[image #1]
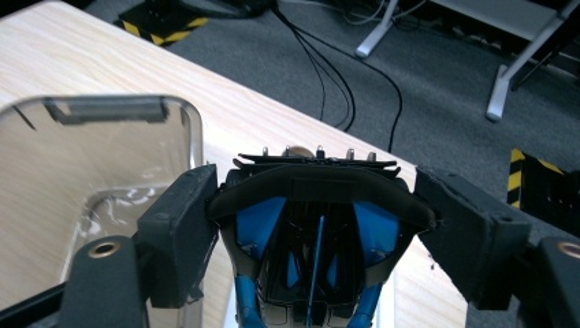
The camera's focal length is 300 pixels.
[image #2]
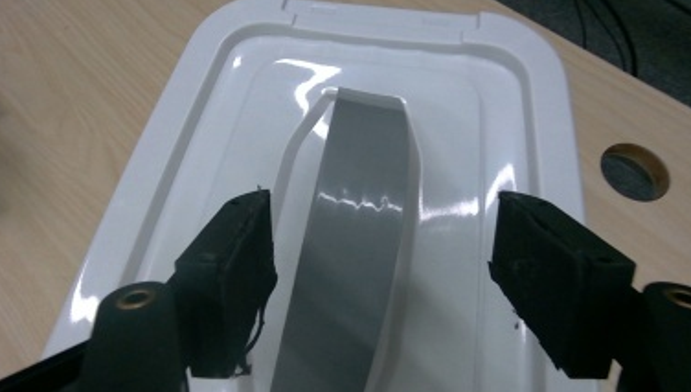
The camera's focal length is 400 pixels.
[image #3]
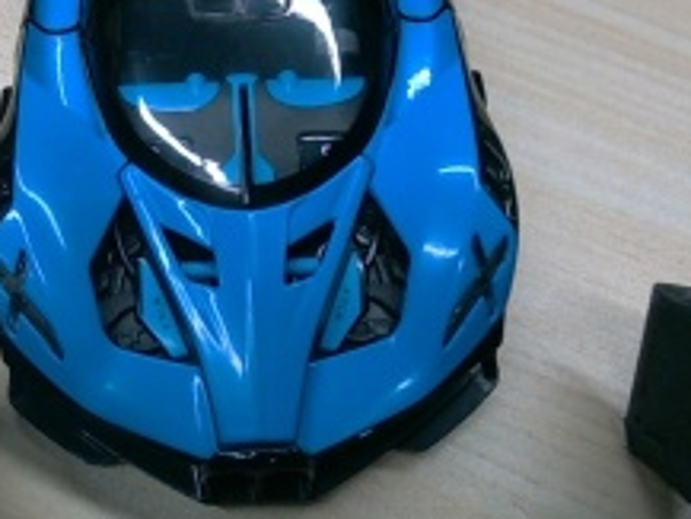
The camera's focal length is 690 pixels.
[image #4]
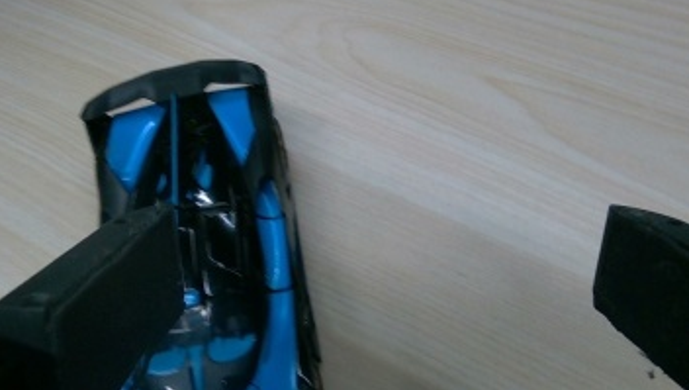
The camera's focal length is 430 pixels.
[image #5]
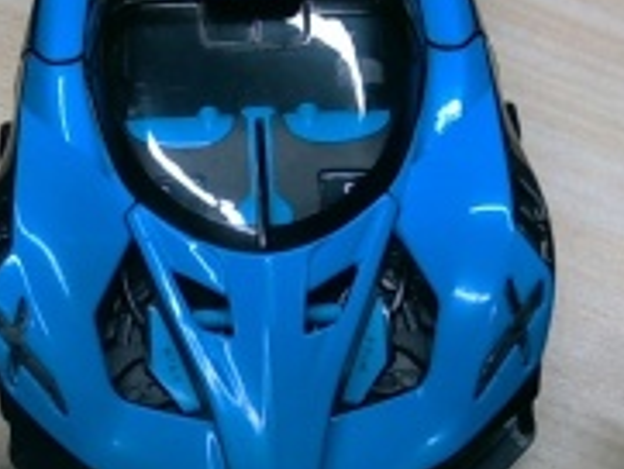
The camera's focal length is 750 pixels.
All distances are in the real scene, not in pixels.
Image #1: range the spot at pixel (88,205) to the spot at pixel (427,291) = 39.6 cm
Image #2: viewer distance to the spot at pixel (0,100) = 34.3 cm
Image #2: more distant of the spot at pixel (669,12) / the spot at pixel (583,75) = the spot at pixel (669,12)
